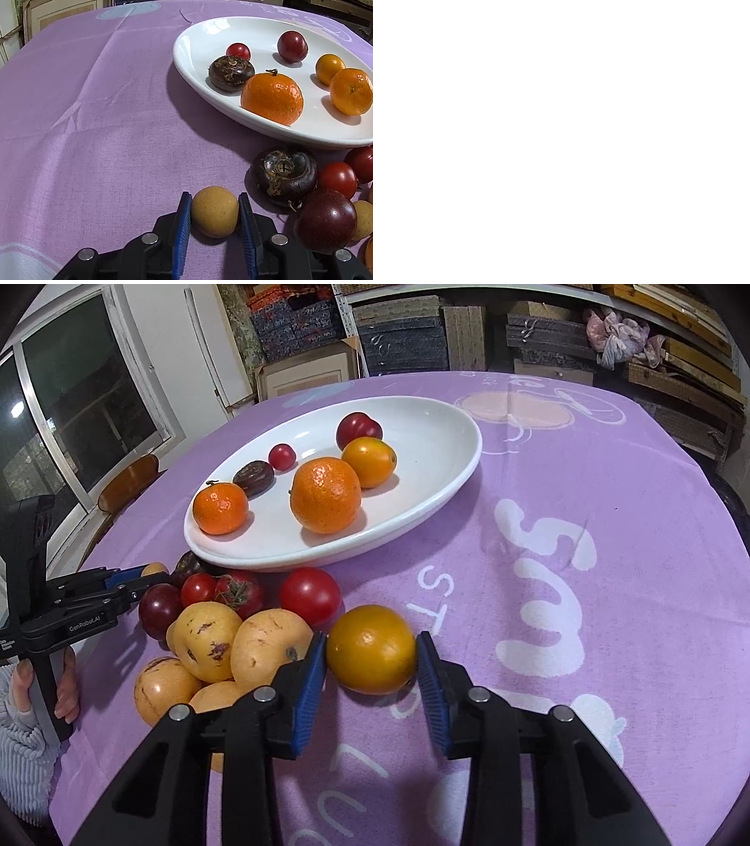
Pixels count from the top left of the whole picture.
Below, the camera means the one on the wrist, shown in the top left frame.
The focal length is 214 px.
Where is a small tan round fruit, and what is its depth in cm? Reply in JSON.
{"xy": [214, 211], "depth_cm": 10.4}
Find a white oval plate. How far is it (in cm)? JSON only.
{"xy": [284, 130], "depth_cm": 12.9}
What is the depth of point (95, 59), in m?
0.24
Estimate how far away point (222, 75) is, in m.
0.18
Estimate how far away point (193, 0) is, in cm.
48.5
